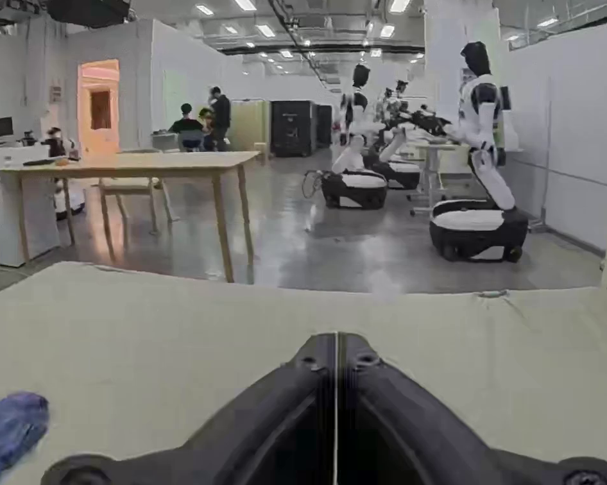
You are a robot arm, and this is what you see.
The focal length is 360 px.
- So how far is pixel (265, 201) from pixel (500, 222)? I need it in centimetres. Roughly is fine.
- 291 centimetres
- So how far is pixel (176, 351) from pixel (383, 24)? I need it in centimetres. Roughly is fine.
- 842 centimetres
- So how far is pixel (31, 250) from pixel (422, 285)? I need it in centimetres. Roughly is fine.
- 280 centimetres
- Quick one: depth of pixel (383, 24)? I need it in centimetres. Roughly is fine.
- 711 centimetres
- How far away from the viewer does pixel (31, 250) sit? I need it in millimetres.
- 2320 millimetres
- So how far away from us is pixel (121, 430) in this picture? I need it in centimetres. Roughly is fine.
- 56 centimetres
